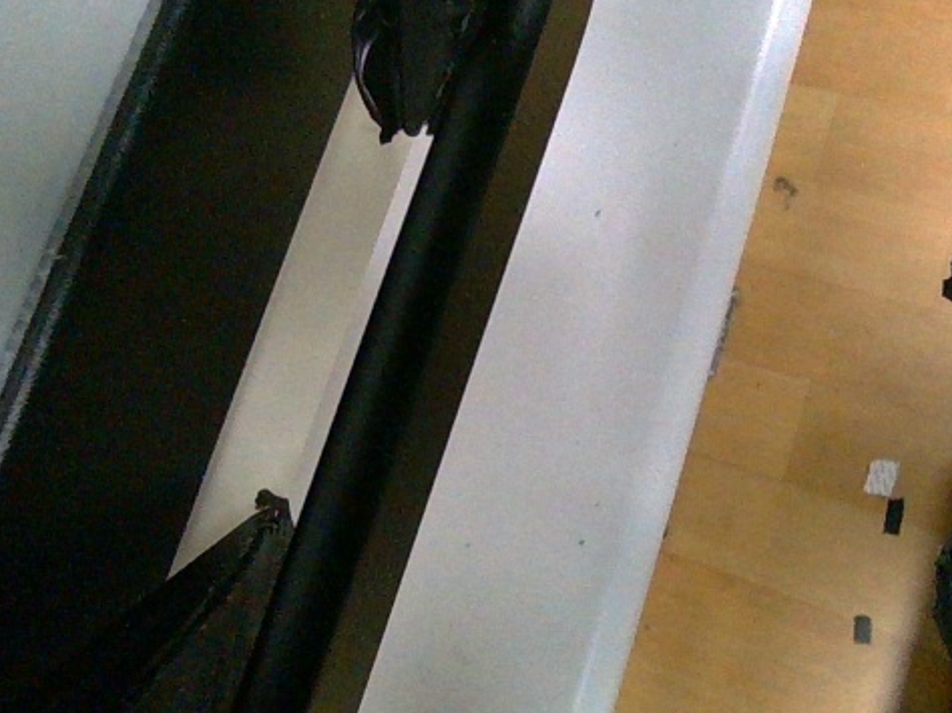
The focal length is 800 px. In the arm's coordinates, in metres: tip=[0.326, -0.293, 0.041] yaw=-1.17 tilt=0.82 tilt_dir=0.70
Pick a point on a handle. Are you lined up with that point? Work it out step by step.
Handle: pixel (414, 326)
Going straight down, the gripper lands at: (755, 550)
Offset right in the picture ≈ -0.012 m
Offset up in the picture ≈ 0.017 m
Picture right, in the arm's axes = (cos(yaw), sin(yaw)) = (cos(-1.17), sin(-1.17)) = (0.390, -0.921)
Picture up, in the arm's axes = (-sin(yaw), cos(yaw)) = (0.921, 0.390)
Move = offset right · picture right + offset up · picture up = -0.012 · (0.390, -0.921) + 0.017 · (0.921, 0.390) = (0.011, 0.018) m
New position = tip + move = (0.326, -0.293) + (0.011, 0.018) = (0.337, -0.275) m
Distance to move = √(0.011² + 0.018²) = 0.021 m
Lined up (within 0.02 m)? 0.021 ≥ 0.02, so no
